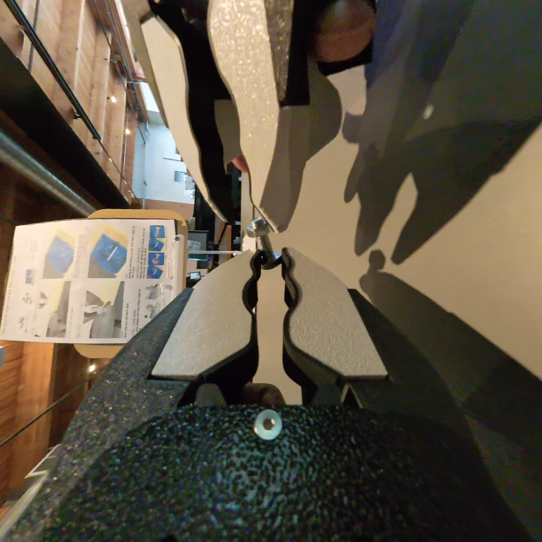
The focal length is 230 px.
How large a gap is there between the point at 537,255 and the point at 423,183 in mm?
58

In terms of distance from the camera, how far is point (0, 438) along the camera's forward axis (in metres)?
3.127

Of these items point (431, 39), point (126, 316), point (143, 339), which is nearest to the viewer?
point (143, 339)

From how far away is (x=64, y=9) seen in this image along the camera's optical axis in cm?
413.0

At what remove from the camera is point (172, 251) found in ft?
1.719

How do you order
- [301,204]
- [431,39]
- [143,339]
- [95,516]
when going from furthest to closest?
[301,204] → [431,39] → [143,339] → [95,516]

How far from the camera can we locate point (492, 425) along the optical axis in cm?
8.7

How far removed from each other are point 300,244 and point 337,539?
0.238 m

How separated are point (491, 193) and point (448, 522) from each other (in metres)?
0.106

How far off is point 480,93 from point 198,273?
4.282 metres

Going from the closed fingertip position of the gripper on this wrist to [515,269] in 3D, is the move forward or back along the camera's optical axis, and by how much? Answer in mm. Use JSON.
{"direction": "back", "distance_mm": 62}

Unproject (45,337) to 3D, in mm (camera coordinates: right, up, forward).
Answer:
(-508, -149, 511)

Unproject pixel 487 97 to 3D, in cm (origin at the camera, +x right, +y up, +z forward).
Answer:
(8.8, 7.0, 9.2)

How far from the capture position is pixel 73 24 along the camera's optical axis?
4156 millimetres

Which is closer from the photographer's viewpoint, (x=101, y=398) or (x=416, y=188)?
(x=101, y=398)

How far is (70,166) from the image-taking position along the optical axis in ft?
10.873

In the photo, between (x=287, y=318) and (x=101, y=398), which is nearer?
(x=101, y=398)

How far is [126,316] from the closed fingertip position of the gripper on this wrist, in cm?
49.6

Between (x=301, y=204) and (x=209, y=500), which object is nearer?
(x=209, y=500)

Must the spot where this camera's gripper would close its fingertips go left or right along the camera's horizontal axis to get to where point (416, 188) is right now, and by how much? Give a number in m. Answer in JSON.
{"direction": "right", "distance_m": 0.078}

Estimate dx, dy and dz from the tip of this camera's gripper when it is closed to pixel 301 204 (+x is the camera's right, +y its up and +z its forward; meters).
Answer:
(0.036, 0.067, 0.119)

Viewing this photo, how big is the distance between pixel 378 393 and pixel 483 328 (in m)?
0.065

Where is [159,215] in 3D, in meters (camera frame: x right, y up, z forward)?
(-0.266, 0.131, 0.541)

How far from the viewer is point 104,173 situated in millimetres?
3574

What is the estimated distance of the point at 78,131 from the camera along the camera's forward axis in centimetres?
447.4

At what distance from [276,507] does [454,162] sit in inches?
5.45

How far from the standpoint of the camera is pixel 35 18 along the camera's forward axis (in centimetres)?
344.2
